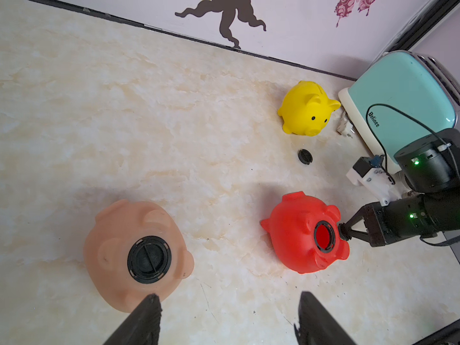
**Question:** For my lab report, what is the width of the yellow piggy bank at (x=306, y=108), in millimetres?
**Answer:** 111 millimetres

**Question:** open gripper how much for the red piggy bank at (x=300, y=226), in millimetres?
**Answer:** 109 millimetres

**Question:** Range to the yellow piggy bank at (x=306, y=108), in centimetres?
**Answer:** 45.6 centimetres

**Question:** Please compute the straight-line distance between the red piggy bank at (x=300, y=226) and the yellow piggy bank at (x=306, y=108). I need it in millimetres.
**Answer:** 261 millimetres

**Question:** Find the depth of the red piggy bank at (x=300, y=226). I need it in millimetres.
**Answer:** 308 millimetres

